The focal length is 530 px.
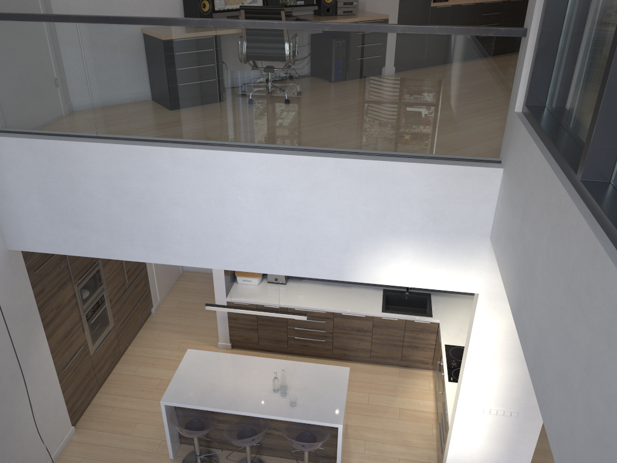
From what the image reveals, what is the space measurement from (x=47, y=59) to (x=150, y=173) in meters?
1.10

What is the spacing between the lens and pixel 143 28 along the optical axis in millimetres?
3721

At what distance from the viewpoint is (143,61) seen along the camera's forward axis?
12.6 feet

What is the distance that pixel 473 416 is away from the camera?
15.8 feet

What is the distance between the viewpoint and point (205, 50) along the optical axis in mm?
3726

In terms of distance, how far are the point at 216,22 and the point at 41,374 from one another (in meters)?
3.92

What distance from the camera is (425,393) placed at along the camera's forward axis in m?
6.62

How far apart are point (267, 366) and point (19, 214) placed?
2.88 metres

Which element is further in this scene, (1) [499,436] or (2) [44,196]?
(1) [499,436]

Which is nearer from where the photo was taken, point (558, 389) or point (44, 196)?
point (558, 389)

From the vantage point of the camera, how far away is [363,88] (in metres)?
3.68

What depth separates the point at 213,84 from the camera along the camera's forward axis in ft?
12.6

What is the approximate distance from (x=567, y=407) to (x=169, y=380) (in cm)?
554

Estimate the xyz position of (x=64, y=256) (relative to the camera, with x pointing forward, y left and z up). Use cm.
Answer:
(560, 255, -26)

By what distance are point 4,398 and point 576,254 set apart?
16.1 feet

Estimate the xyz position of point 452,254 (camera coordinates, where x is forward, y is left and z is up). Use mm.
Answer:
(4067, -1094, -177)

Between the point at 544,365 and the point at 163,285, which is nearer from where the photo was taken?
the point at 544,365

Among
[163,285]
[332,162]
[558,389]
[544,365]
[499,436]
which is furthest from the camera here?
[163,285]

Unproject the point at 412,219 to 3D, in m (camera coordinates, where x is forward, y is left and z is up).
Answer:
(3.98, -0.77, 0.09)

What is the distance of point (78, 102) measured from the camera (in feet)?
13.3

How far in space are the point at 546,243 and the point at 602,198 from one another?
0.48 metres

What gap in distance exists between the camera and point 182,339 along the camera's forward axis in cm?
748

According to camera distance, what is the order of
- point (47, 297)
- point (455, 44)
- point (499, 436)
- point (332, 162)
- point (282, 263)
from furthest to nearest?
1. point (47, 297)
2. point (499, 436)
3. point (282, 263)
4. point (332, 162)
5. point (455, 44)
